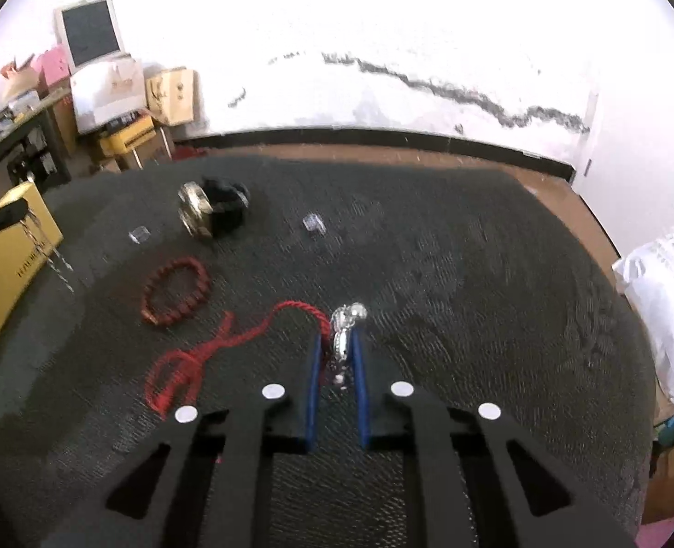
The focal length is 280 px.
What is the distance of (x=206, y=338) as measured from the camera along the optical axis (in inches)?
6.64

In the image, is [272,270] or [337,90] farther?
[337,90]

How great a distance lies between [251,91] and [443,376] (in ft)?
5.319

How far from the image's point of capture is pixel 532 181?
1.161 m

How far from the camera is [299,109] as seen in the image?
1312mm

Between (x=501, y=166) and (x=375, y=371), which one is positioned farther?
(x=501, y=166)

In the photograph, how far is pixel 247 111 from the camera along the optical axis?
1352mm

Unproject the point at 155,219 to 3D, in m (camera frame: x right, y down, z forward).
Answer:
(-0.207, -0.061, 0.270)

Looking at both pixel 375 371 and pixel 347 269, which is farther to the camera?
pixel 347 269

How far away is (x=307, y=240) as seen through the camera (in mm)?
228

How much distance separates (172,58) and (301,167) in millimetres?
1673

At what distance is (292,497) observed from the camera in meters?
0.104

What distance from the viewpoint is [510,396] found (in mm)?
130

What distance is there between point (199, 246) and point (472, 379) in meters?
0.235

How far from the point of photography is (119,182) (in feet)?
1.216

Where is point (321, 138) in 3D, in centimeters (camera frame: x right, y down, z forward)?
(-8.5, -73.2, 141.0)

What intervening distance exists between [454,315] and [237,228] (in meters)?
0.193

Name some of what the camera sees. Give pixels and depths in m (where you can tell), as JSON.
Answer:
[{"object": "silver pendant", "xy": [346, 333], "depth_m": 0.118}, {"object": "beaded red bracelet", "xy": [175, 294]}, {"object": "dark patterned cloth", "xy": [474, 287], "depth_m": 0.186}]
